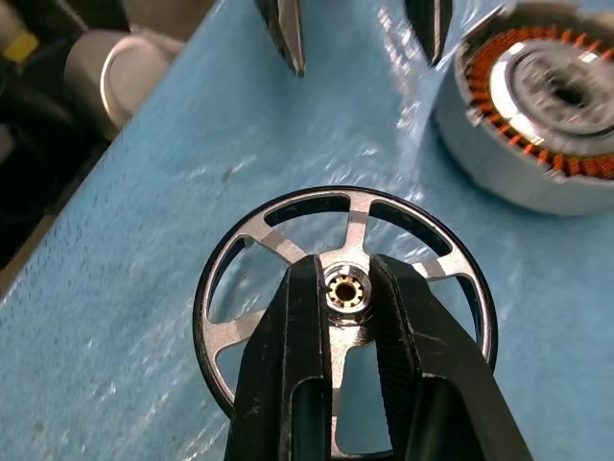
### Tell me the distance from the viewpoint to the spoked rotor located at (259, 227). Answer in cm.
about 11 centimetres

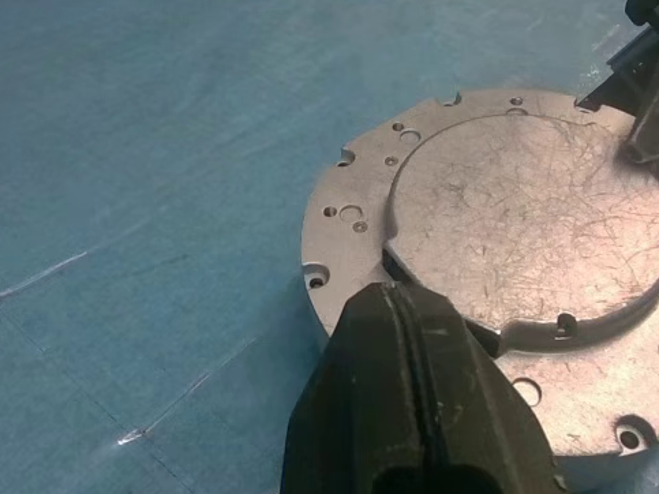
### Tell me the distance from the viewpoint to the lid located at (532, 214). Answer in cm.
about 11 centimetres

